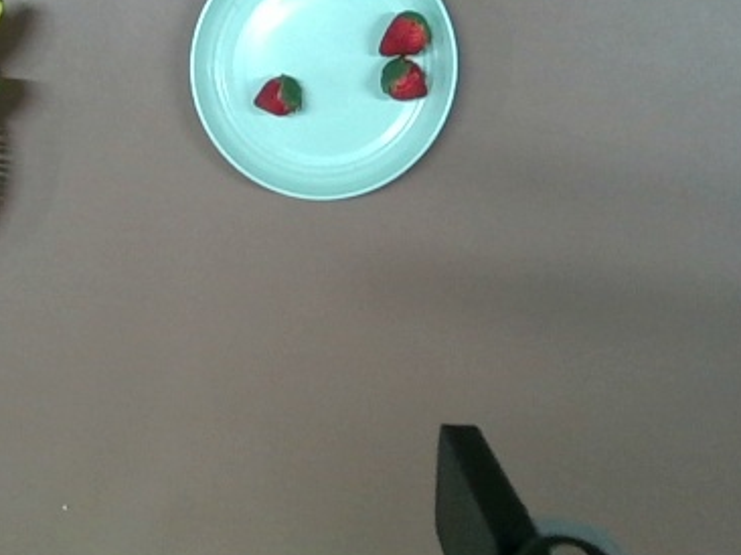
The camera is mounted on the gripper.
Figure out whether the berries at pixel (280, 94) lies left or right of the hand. To bring the tool in line with the berries at pixel (280, 94), nudge it right.
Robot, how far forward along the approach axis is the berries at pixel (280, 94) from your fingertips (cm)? Projected onto the approach axis, the distance from the fingertips to the berries at pixel (280, 94) comes to 42.5 centimetres.
